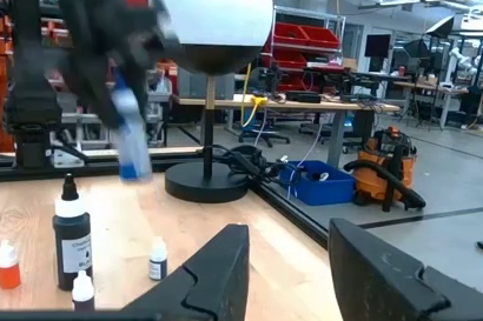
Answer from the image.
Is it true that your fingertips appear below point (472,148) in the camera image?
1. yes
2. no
1.
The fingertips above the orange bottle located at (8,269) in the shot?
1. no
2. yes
2.
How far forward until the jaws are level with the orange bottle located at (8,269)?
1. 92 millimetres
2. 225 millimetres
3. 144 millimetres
2.
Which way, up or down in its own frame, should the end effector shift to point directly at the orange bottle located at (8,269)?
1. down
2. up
1.
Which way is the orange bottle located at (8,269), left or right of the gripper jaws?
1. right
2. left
2.
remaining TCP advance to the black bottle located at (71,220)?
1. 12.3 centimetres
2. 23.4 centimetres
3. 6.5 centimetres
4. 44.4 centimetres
2.
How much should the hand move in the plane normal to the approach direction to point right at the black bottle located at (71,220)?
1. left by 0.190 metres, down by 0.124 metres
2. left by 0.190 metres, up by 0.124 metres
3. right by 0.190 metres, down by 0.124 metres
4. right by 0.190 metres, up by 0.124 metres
1.
